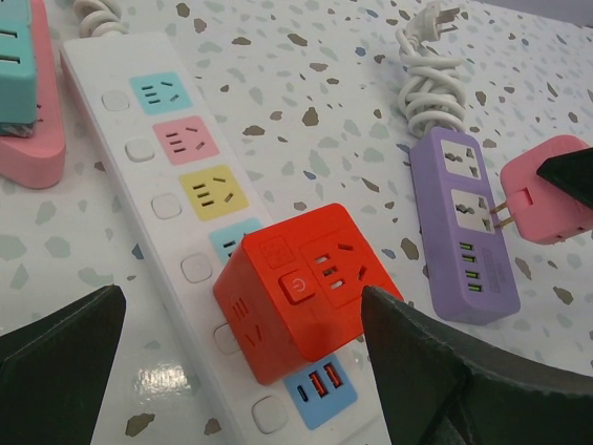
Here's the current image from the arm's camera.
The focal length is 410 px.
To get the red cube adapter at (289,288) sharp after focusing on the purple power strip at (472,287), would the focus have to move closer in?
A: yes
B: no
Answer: A
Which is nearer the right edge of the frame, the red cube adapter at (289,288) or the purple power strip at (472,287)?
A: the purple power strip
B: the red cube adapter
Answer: A
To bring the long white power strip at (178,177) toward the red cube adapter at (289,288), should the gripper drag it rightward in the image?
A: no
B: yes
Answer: B
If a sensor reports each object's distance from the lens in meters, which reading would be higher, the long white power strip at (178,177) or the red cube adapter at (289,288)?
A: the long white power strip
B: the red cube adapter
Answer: A
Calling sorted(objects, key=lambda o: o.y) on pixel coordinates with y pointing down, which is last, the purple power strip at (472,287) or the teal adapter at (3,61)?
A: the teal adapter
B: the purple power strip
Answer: B
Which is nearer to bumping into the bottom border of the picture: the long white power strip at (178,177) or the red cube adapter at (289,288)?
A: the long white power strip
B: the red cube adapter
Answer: B
